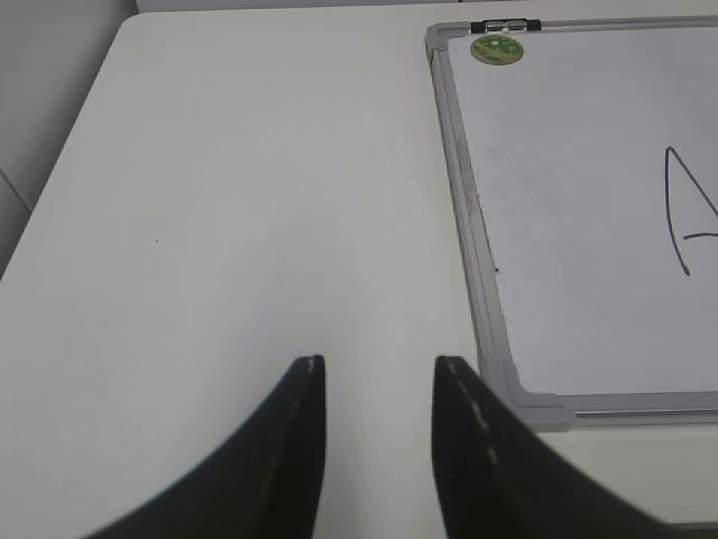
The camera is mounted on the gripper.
closest between point column 394, row 26 and the board at pixel column 585, row 213 - the board at pixel column 585, row 213
nearest to cam (point column 350, row 108|point column 332, row 245) - point column 332, row 245
point column 429, row 468 depth estimate - 32.9 cm
point column 258, row 96 z-depth - 56.2 cm
viewer distance to point column 425, row 184 - 47.9 cm
range to point column 6, row 258 - 47.9 cm
point column 332, row 245 to the board at pixel column 585, row 213 straight line - 20.5 cm
